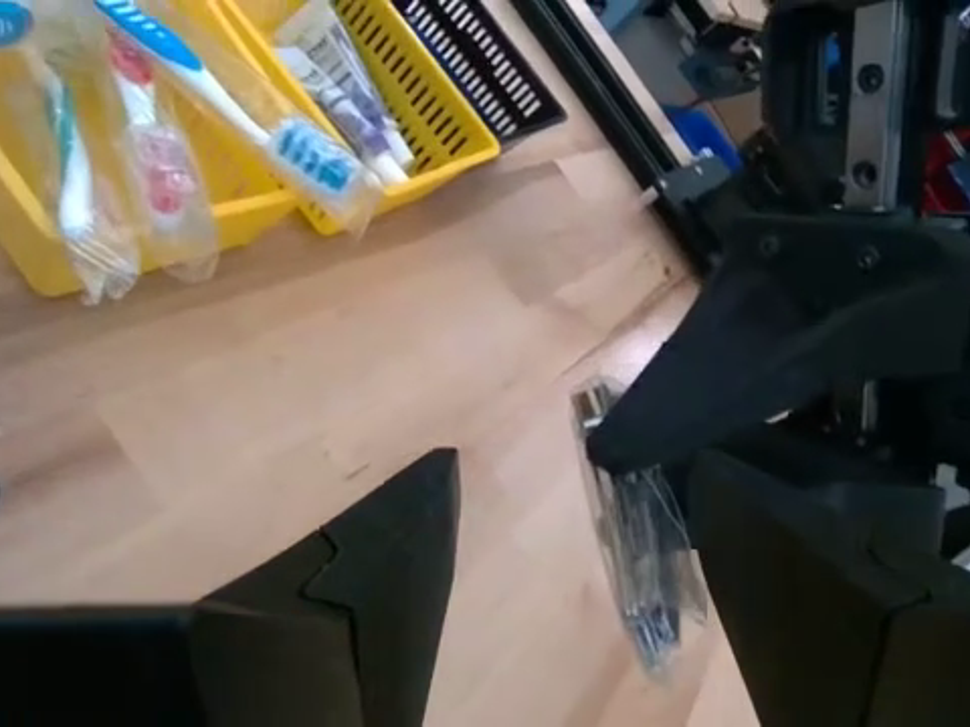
lateral and vertical TCP move to the yellow bin seen at [453, 142] = 5 cm to the left / 5 cm up
lateral correction for the tube seen at [336, 61] = left
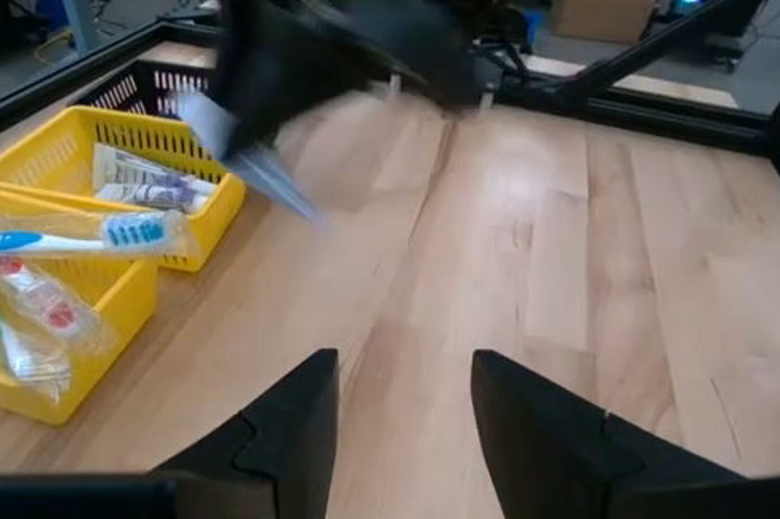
lateral and vertical TCP move to the toothpaste tube seen at [120, 168] = 20 cm to the left / 1 cm up
